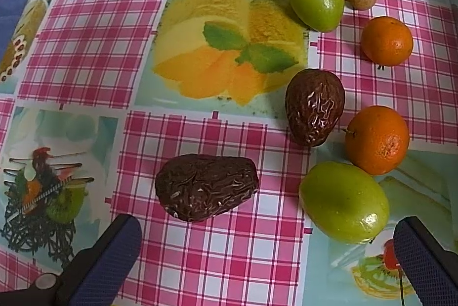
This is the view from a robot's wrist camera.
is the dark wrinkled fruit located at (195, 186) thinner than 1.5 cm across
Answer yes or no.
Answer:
no
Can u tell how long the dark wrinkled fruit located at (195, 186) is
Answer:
approximately 5.5 cm
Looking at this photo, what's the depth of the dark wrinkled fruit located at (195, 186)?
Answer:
approximately 14.9 cm
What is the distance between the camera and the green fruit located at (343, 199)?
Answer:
approximately 14.1 cm
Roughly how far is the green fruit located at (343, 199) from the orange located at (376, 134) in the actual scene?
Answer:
approximately 3.9 cm
